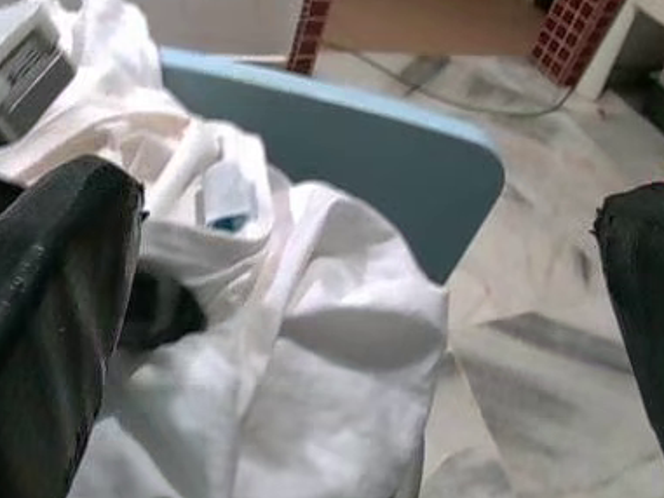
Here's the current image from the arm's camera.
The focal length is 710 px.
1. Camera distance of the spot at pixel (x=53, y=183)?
8.5 cm.
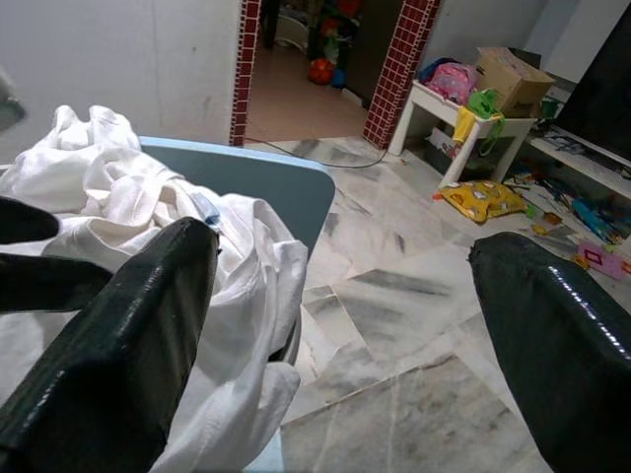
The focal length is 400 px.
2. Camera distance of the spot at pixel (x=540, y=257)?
7.8 cm.
